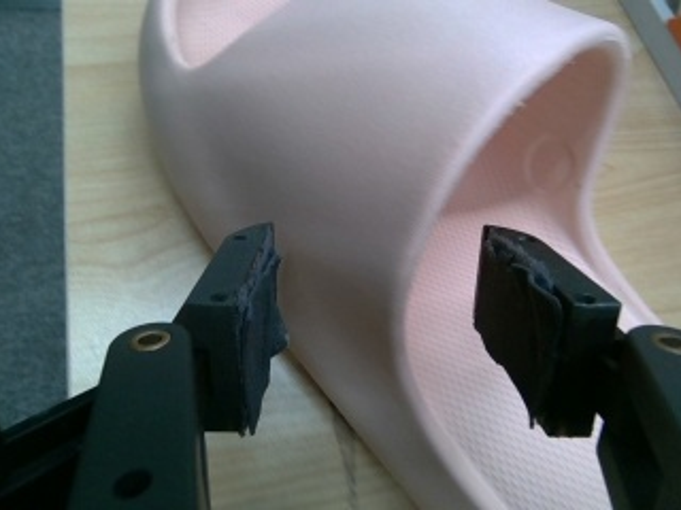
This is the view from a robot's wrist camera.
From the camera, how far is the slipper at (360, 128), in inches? about 4.2 in
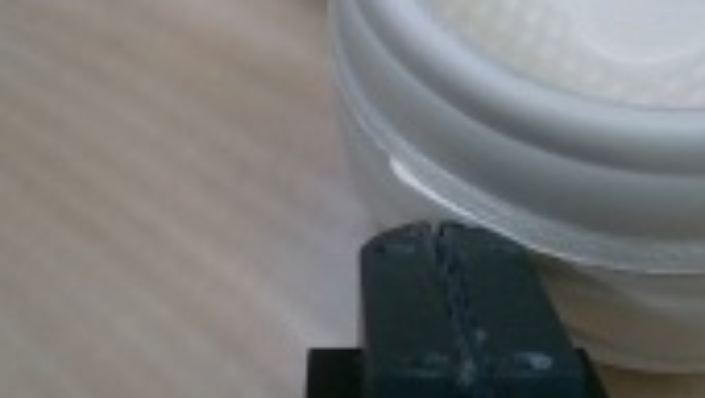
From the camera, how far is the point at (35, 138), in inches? about 7.1 in
